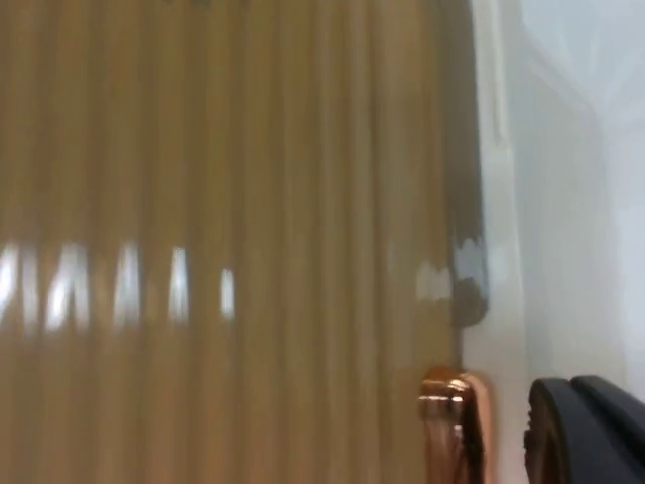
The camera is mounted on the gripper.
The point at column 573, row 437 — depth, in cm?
Estimated at 11.6 cm.
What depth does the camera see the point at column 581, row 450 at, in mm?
I'd say 113 mm.
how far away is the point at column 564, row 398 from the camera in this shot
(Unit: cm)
About 12.8 cm from the camera.
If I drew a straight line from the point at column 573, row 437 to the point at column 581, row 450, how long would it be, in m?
Best guess: 0.003 m.
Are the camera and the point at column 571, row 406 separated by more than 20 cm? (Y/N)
N
